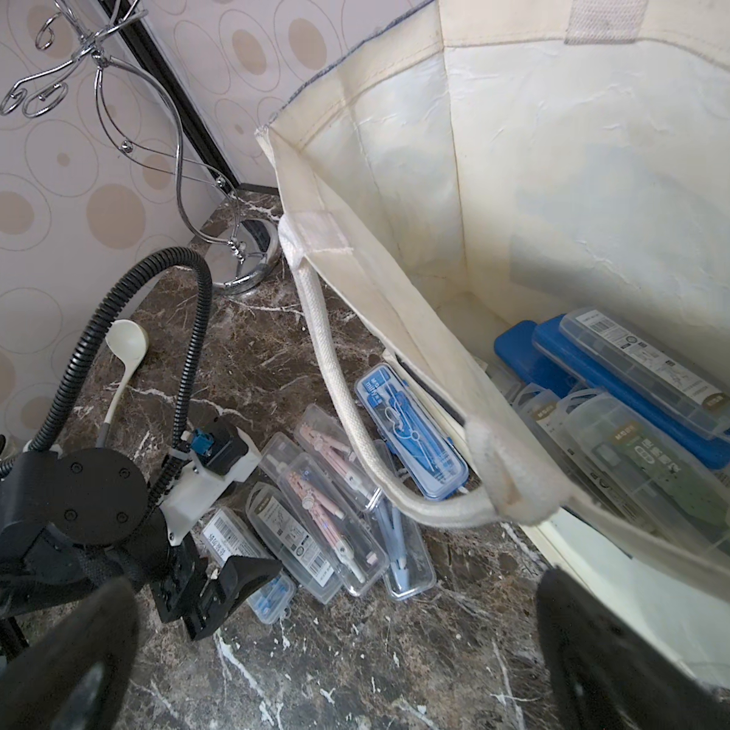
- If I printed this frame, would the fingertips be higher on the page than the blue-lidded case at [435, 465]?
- no
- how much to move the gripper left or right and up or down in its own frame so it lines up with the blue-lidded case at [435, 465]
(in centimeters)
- 9.7 centimeters right, 17.6 centimeters down
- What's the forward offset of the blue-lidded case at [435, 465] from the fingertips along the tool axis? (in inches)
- approx. 10.1 inches
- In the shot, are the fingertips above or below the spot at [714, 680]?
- above
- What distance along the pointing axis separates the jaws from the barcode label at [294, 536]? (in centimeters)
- approx. 23.4 centimeters
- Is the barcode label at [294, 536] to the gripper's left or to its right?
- left
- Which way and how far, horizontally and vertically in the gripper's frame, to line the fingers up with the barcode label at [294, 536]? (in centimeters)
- 4.4 centimeters left, 24.4 centimeters down
